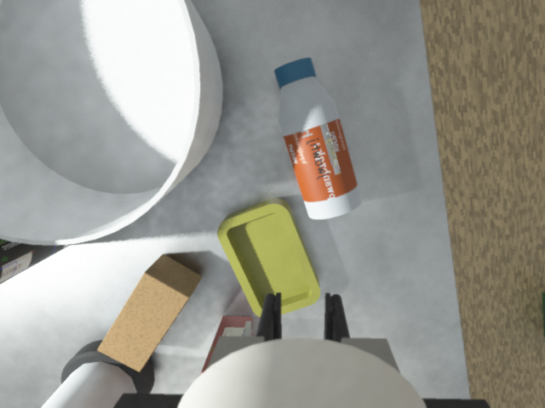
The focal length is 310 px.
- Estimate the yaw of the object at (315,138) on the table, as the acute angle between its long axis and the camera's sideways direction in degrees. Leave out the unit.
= 71
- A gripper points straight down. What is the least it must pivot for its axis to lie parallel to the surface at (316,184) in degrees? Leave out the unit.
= 67
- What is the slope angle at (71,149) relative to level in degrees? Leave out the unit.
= 0
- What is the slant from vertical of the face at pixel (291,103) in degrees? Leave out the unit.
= 53
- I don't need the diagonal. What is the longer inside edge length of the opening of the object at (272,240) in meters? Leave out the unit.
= 0.09
